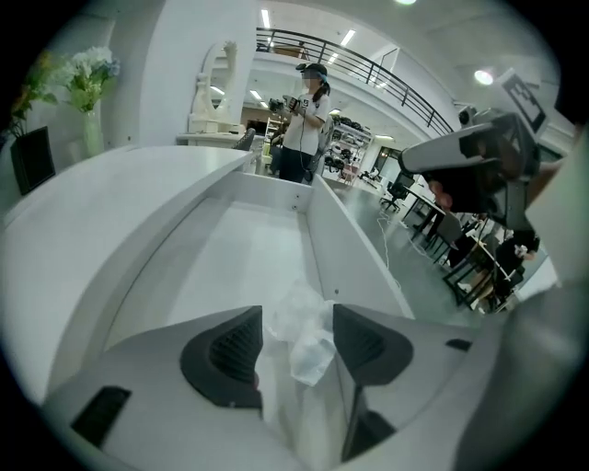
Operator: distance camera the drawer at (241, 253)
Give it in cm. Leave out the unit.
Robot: 23
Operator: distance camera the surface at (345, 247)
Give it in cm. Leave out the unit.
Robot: 17
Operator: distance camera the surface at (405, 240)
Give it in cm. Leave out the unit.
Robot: 214
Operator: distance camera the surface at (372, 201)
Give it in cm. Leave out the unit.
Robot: 347
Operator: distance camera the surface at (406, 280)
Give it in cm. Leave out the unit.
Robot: 133
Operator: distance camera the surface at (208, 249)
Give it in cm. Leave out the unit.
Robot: 21
